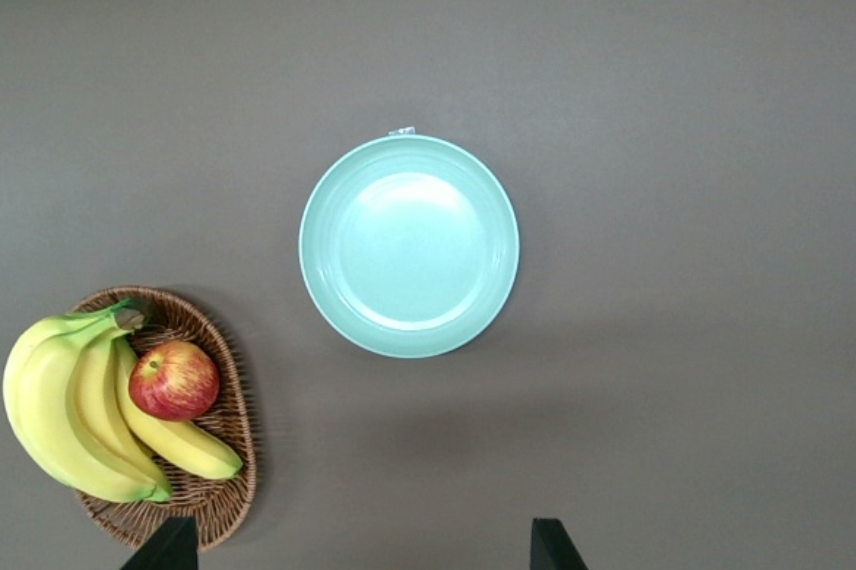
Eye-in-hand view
Question: In gripper terms, how much left/right and up/down until the tool tip points at the plate near x=408, y=228?
Options: right: 1.6 centimetres, up: 11.1 centimetres | right: 1.6 centimetres, down: 11.1 centimetres
Answer: right: 1.6 centimetres, up: 11.1 centimetres

Question: Sideways, where's the apple compared to the fingertips?
Options: left: 19.2 centimetres | right: 19.2 centimetres
Answer: left: 19.2 centimetres

Question: Along the approach vector, what's the offset from the TCP to the plate near x=408, y=228?
Options: 36.8 centimetres | 22.0 centimetres
Answer: 36.8 centimetres

